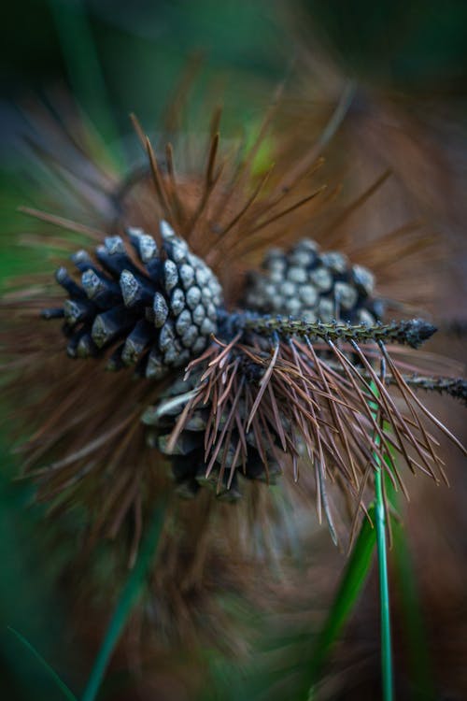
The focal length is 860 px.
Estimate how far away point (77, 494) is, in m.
0.265
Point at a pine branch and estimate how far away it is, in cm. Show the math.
Pixel: (336, 330)
Edges: (228, 321), (431, 334)
Apparent size = √((431 - 228)² + (334 - 321)²) = 203 px
Actual size ≈ 5.1 cm
Distance = focal length × actual size / apparent size = 860 × 5.1 / 203 = 21.6 cm
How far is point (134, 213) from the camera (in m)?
0.297
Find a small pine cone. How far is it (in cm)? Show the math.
Pixel: (140, 304)
Edges: (45, 309), (220, 300)
Apparent size = √((220 - 45)² + (309 - 300)²) = 175 px
Actual size ≈ 4.8 cm
Distance = focal length × actual size / apparent size = 860 × 4.8 / 175 = 23.6 cm
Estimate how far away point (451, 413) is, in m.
0.340
